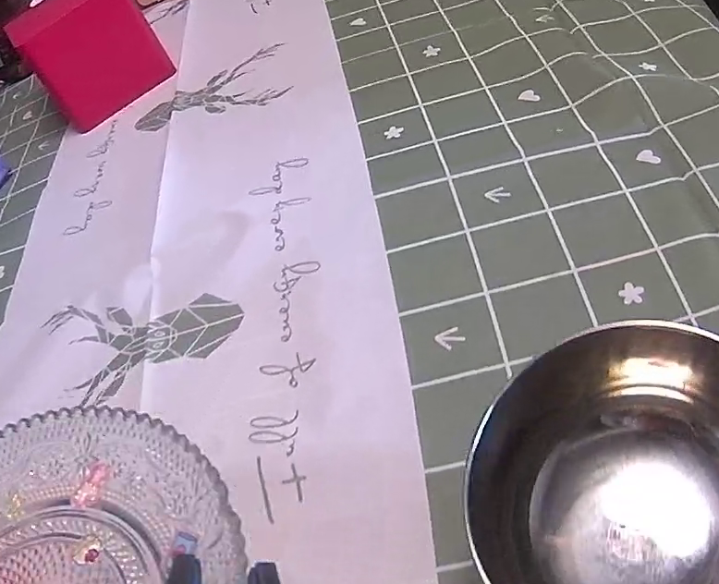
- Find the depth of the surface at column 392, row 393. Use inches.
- approximately 13.7 inches
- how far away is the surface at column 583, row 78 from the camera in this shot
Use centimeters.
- approximately 47.4 centimeters
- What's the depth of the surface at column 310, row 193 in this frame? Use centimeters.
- approximately 47.3 centimeters
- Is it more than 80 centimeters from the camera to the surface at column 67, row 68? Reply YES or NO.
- NO
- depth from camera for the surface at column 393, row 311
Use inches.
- approximately 15.1 inches
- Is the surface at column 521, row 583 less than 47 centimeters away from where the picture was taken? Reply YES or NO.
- YES
